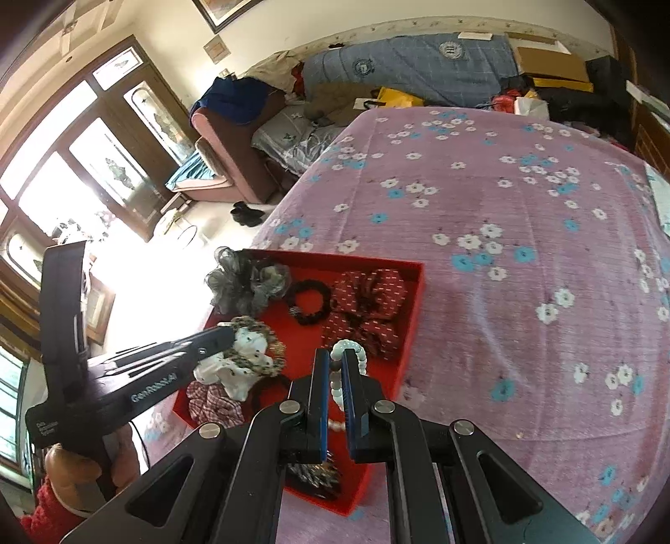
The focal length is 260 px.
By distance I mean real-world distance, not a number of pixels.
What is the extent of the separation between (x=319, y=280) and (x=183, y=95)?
144.70 inches

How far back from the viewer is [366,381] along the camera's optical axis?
9.8 cm

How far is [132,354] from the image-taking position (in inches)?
6.11

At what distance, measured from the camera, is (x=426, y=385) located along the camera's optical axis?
0.677ft

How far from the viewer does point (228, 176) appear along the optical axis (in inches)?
65.83

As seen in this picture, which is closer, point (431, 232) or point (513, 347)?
point (513, 347)

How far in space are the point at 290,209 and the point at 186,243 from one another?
2202 mm

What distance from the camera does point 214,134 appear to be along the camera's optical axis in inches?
50.98

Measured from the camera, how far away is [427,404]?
0.198 meters

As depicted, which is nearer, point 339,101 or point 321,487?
point 321,487

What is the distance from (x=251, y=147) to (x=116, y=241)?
2494 millimetres

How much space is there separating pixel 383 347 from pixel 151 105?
12.366 feet

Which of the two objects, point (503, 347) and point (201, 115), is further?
point (201, 115)

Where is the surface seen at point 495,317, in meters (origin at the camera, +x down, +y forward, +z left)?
(0.028, 0.211, -0.158)

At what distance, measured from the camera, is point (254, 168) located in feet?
5.294

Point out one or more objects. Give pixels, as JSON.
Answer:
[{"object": "white bead bracelet", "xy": [362, 361]}]

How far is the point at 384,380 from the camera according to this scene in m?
0.218

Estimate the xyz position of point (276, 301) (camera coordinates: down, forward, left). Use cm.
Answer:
(1.6, 30.5, 6.6)
